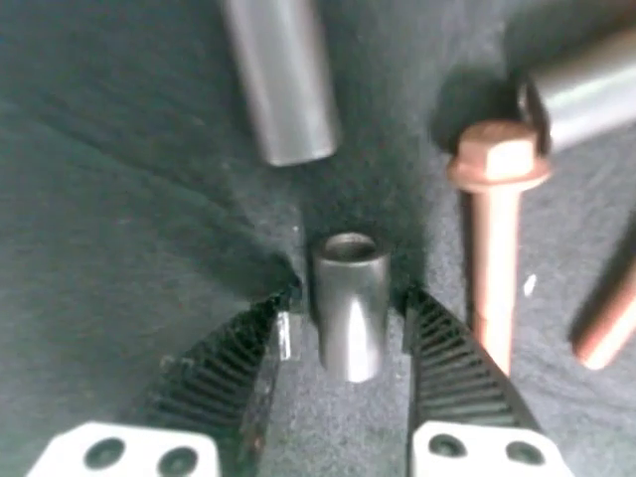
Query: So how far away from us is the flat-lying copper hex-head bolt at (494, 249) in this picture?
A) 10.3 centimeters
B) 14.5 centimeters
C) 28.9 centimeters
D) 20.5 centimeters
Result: A
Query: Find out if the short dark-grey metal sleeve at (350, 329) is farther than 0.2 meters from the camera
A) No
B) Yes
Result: A
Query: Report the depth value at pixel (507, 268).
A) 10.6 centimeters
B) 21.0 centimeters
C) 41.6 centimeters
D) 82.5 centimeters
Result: A
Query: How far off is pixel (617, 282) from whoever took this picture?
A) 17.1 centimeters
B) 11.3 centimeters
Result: B
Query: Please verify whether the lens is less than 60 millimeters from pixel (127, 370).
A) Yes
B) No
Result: B
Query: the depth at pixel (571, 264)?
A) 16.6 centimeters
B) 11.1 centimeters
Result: B
